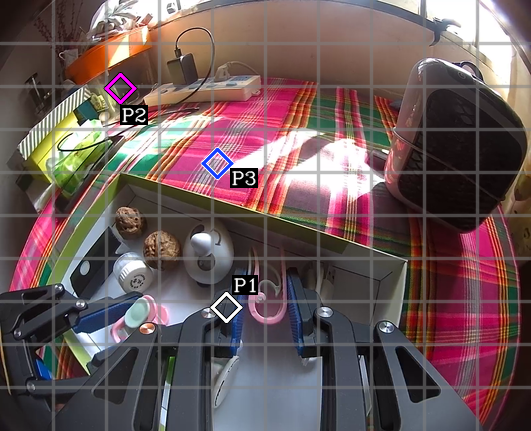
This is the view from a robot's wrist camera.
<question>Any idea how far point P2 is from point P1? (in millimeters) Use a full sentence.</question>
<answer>The estimated distance from point P1 to point P2 is 580mm.</answer>
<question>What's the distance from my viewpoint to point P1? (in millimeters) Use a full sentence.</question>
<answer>Point P1 appears at a camera distance of 84mm.</answer>
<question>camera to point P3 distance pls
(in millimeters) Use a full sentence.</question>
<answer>From the viewpoint of this photo, point P3 is 199mm away.</answer>
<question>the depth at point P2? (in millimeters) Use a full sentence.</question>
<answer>In this image, the depth of point P2 is roughly 340mm.</answer>
